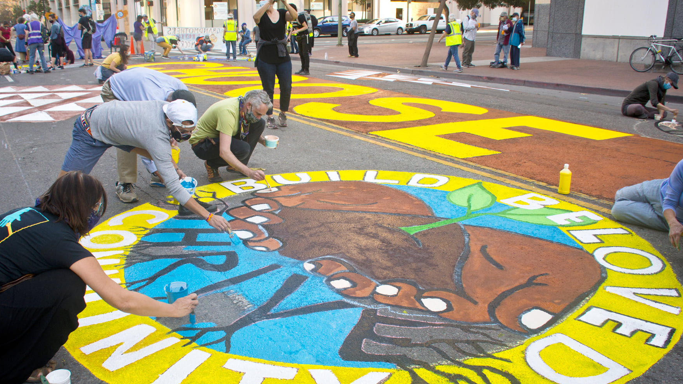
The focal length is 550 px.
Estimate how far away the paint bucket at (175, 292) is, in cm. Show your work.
Edge pixels: (165, 294), (187, 287)
Actual span ≈ 13.7 cm
Span in pixels = √((187 − 165)² + (294 − 287)²) = 23 px
Depth = focal length × actual span ÷ span in pixels = 550 × 13.7 ÷ 23 = 327.6 cm
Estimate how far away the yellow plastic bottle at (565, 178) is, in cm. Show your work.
Edge pixels: (566, 163), (563, 194)
Actual span ≈ 31.5 cm
Span in pixels = √((566 − 563)² + (194 − 163)²) = 31 px
Depth = focal length × actual span ÷ span in pixels = 550 × 31.5 ÷ 31 = 558.9 cm
